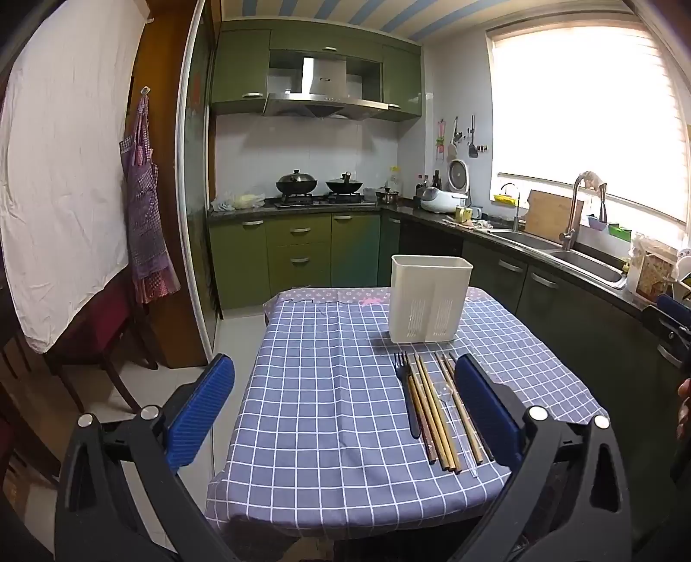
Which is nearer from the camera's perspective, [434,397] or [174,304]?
[434,397]

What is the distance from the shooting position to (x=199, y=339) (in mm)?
1314

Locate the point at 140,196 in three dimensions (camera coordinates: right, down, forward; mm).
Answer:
(-883, -375, 866)

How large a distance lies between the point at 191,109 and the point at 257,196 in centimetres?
88.0

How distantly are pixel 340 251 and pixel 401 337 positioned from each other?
61.40 inches

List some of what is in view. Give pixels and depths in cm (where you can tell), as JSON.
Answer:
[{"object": "black fork", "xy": [407, 394], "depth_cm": 36.8}, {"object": "red chair", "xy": [103, 328]}, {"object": "clear plastic spoon", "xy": [451, 415]}, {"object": "blue checked table", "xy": [328, 410], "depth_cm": 34.1}, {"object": "cream utensil holder", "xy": [429, 298], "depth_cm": 45.3}]

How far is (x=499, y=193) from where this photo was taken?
1515 millimetres

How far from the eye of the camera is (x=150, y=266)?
3.279ft

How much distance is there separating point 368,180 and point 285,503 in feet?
8.34

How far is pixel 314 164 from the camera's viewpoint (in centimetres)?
219.4

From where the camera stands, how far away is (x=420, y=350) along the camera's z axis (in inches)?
18.51

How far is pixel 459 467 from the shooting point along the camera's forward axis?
23.9 centimetres

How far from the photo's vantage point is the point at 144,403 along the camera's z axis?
3.373 ft

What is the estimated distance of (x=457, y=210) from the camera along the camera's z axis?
134.0 centimetres

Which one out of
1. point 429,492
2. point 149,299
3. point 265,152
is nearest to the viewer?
point 429,492

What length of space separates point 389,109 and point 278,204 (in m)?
1.21

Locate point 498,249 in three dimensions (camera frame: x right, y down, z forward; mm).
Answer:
(677, -145, 1011)

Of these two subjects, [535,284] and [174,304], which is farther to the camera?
[174,304]
